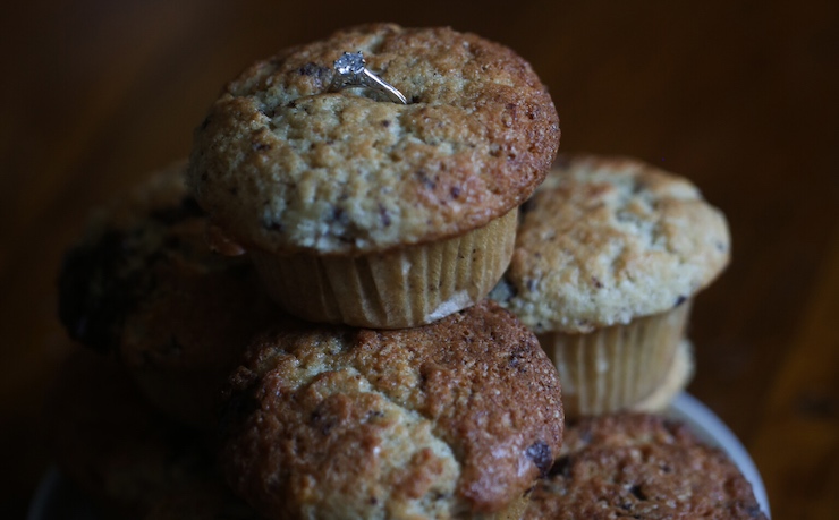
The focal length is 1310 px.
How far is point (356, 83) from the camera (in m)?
0.284
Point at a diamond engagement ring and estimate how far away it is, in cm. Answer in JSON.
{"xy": [362, 77], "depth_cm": 28.3}
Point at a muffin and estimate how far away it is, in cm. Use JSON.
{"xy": [375, 173], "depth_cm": 26.3}
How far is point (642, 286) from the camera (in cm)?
30.8
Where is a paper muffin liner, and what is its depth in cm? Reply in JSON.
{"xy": [392, 280], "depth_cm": 27.7}
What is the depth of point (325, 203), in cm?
26.0
